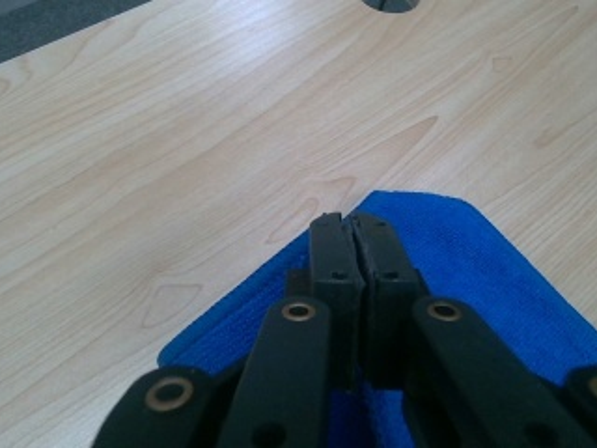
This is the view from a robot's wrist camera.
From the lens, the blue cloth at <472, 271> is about 20 cm away.
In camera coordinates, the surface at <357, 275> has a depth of 8 cm.
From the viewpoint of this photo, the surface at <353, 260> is 9 cm away.
